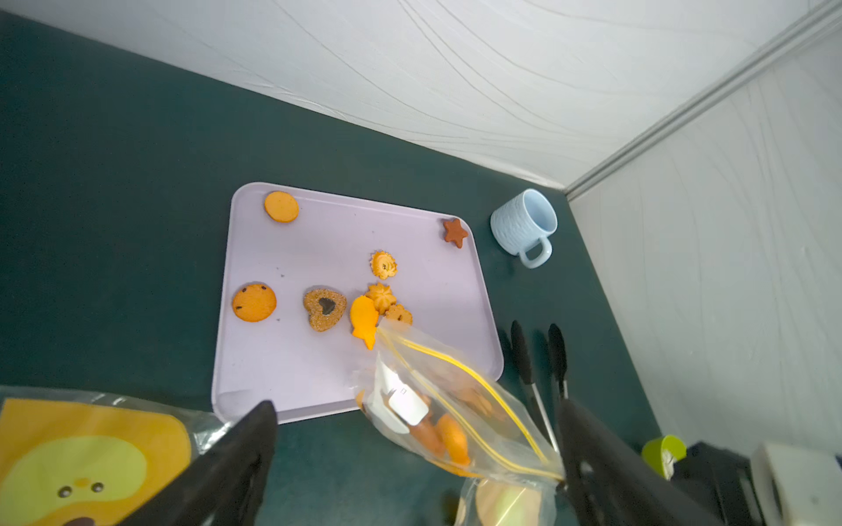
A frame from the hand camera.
[request] If the arm jogs its gripper a bit to the left in the camera image, does that move it toward or away from the heart at (325, 307)?
[reply] toward
[request] If you crop this photo from the bottom edge upward, is the chip round at (253, 303) the last of the two to be cut away, compared with the plain round at (281, 207)?
[reply] no
[request] In a mirrored copy of the camera image, which side of the plain round at (281, 207) would the brown star at (454, 233) appear on: left or right?
[reply] left
[request] To separate the chip round at (253, 303) from the gripper, is it good advice to move the chip round at (253, 303) toward the camera image's right?
[reply] no
[request] In a selfie-style mirrored version of this photo, is the plain round at (281, 207) on the right side?
[reply] yes
[request] If I widen the canvas only on the side opposite where the fish at (362, 321) lies relative to the gripper, do I extend the right or left edge?
[reply] right
